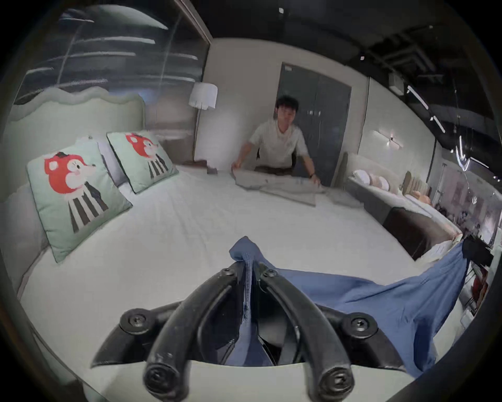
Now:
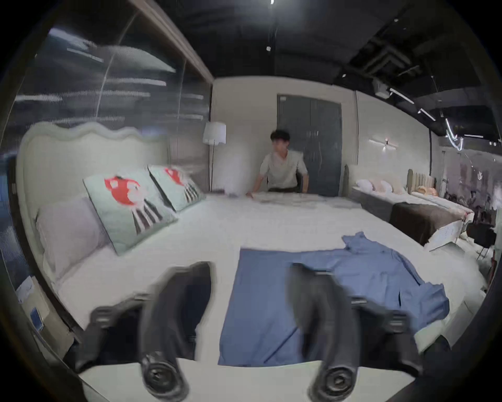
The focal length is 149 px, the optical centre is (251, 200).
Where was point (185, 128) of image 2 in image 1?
[169, 89]
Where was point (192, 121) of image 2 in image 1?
[180, 83]
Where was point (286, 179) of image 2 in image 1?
[281, 157]
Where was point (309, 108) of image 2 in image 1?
[316, 84]
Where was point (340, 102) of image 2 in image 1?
[350, 85]
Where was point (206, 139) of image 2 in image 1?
[192, 101]
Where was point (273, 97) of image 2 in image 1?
[277, 65]
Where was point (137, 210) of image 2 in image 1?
[75, 199]
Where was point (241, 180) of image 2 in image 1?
[229, 151]
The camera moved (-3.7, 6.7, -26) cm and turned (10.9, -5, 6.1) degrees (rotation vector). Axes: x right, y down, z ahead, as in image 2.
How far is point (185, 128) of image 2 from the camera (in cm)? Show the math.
Same point in image 1: (169, 89)
Lens distortion: too large to triangulate
Depth by eye ~ 187.8 cm
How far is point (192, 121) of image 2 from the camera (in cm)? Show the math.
Same point in image 1: (180, 83)
Lens distortion: too large to triangulate
Depth by eye ~ 206.2 cm
